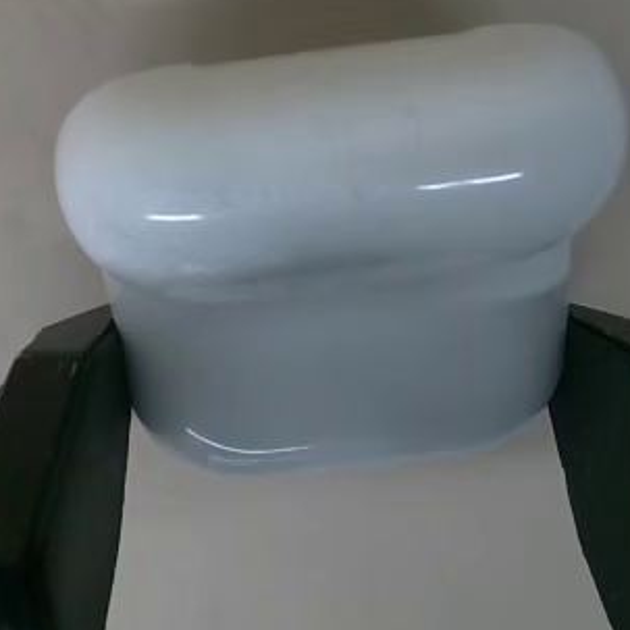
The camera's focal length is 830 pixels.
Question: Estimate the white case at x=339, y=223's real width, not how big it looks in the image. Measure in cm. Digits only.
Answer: 4.7

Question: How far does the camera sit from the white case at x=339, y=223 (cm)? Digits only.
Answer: 7.1

